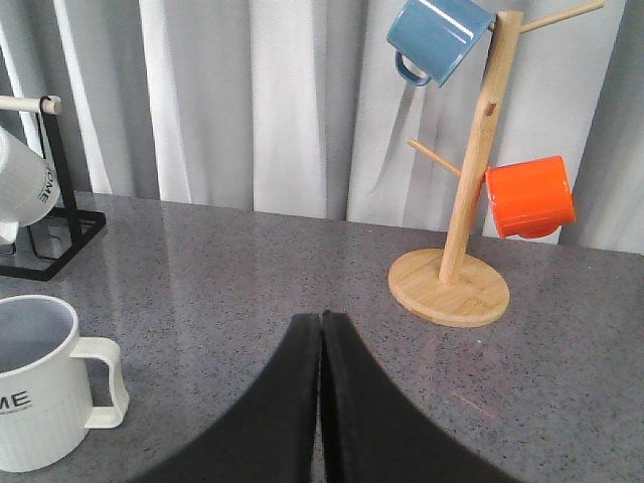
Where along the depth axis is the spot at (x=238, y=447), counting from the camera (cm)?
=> I'd say 6.6 cm.
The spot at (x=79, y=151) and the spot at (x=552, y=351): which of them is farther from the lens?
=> The spot at (x=79, y=151) sits farther back.
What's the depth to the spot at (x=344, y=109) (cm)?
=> About 63.3 cm.
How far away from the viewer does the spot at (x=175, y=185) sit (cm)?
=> Depth: 69.7 cm.
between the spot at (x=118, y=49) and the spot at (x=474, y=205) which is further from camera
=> The more distant is the spot at (x=118, y=49).
